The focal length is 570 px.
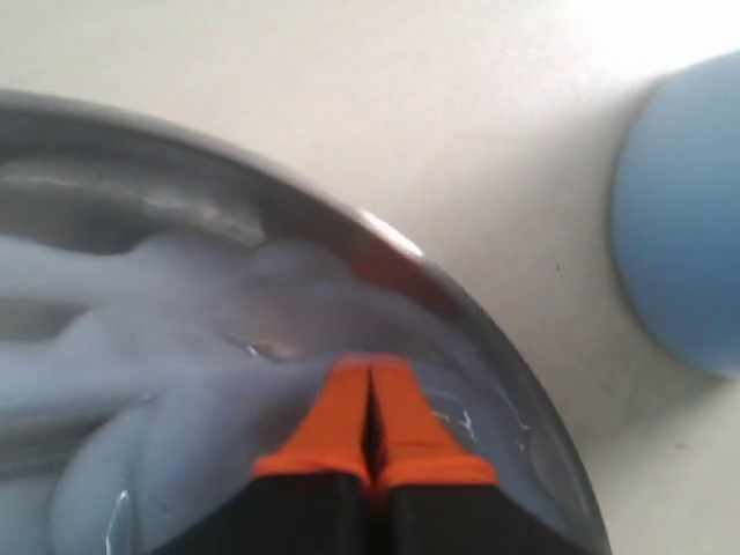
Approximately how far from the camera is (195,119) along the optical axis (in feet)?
0.373

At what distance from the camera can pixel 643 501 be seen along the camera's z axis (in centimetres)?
15.7

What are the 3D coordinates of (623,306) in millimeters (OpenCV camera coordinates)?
(68, 15, 152)

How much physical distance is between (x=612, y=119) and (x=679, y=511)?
111 millimetres

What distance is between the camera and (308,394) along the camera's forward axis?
119 mm

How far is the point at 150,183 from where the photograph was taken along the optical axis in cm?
10.7

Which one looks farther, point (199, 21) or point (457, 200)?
point (457, 200)

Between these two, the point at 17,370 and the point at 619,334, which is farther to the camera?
the point at 619,334

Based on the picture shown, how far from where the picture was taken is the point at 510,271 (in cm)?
14.0

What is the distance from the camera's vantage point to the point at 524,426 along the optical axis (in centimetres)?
13.8

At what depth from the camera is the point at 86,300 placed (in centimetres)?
10.5

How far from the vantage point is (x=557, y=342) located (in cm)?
14.6

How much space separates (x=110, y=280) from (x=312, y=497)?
60 millimetres

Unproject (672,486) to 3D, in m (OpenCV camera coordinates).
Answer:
(0.084, 0.065, 0.160)

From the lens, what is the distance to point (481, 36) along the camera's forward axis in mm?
135

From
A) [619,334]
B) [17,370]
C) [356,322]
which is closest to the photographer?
[17,370]

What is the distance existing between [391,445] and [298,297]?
0.043 m

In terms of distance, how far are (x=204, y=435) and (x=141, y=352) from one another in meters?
0.020

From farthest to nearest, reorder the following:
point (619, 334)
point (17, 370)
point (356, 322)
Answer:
point (619, 334), point (356, 322), point (17, 370)

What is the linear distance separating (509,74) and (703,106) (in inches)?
1.78

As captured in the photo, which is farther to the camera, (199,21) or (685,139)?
(685,139)

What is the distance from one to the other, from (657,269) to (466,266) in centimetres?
4.7

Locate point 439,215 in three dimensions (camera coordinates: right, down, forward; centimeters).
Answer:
(1.7, -0.8, 13.3)
